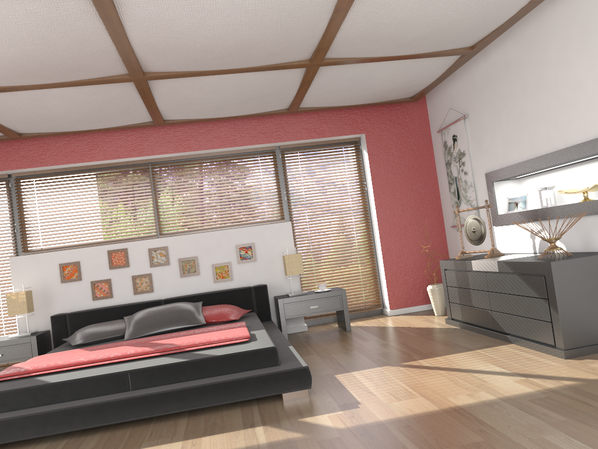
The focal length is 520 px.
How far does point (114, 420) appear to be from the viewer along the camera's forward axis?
9.77ft

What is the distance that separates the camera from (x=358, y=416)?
2.70 m

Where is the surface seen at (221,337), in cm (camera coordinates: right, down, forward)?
(-54, 79, 364)

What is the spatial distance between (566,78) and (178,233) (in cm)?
403

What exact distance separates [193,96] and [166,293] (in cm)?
210

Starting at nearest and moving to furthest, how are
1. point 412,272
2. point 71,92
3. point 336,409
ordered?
point 336,409 < point 71,92 < point 412,272

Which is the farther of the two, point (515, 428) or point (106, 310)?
point (106, 310)

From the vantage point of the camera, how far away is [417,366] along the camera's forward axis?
353cm

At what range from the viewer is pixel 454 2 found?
3317mm

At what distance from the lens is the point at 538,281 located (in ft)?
11.3

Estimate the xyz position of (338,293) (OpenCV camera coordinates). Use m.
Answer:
(0.40, 0.70, 5.25)

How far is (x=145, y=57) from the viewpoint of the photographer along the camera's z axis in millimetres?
3610

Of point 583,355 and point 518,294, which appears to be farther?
point 518,294

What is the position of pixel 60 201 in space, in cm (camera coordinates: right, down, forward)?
(-261, -25, 566)

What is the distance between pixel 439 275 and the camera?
236 inches

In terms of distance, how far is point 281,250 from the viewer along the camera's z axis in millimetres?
5642

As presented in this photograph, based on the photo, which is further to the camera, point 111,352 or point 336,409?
point 111,352

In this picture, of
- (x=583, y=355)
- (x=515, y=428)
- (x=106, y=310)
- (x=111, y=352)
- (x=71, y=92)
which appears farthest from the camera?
(x=106, y=310)

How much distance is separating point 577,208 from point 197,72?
302 cm

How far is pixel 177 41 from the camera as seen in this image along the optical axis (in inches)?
132

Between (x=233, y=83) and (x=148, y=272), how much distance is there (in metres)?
2.25

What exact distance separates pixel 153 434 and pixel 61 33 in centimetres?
236

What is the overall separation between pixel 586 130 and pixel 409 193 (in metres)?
2.52
